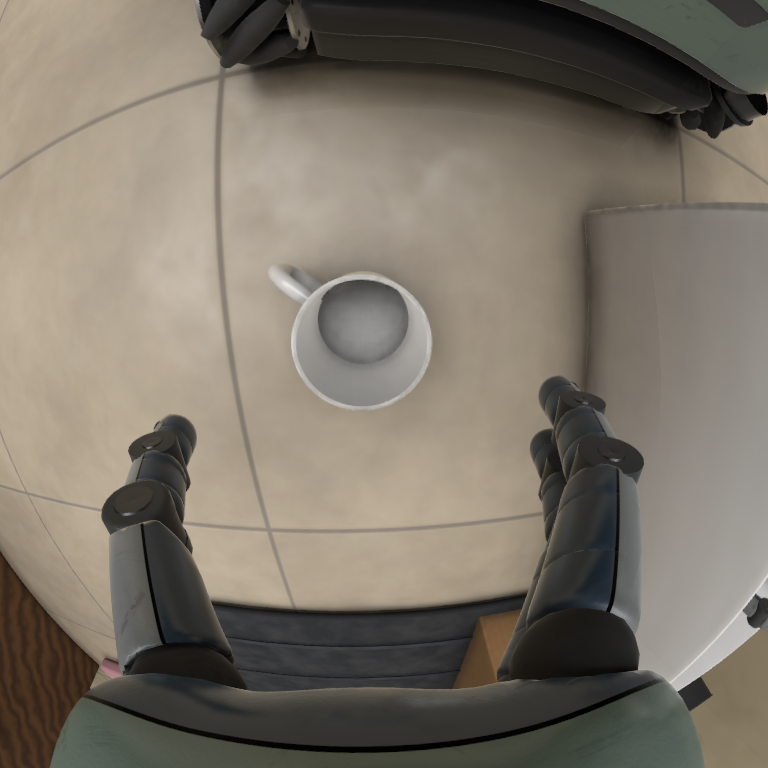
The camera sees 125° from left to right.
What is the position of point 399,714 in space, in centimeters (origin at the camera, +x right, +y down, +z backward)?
(0.2, 3.2, -2.3)

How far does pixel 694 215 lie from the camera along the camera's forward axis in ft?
0.46

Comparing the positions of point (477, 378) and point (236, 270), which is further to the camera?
point (477, 378)

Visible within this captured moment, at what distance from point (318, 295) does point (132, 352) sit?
23.3cm

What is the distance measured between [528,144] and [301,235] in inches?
8.51

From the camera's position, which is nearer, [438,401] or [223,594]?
[438,401]

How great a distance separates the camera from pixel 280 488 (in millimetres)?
354

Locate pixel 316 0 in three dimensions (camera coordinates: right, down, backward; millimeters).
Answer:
(-39, -221, -113)

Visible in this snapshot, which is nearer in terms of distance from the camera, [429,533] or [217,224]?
[217,224]

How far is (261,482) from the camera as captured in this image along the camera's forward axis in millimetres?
351

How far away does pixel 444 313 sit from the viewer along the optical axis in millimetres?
296

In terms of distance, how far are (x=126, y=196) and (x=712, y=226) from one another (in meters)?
0.46

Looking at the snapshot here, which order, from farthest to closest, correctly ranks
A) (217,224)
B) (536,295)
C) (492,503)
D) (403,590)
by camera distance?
(403,590)
(492,503)
(536,295)
(217,224)

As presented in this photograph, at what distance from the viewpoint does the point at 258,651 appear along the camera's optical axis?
466mm

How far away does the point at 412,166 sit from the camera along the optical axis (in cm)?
25.0

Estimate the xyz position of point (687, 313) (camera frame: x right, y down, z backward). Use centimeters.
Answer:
(19.9, -4.6, -16.7)

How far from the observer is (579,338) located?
30.9 centimetres

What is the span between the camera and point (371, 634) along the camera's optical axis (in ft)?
1.45

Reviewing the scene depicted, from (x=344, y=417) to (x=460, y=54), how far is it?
1.066 feet

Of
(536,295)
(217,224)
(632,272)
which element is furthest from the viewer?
(536,295)

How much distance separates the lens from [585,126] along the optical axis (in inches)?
9.16

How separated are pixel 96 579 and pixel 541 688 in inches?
30.19

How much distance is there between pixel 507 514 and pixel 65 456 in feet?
1.93
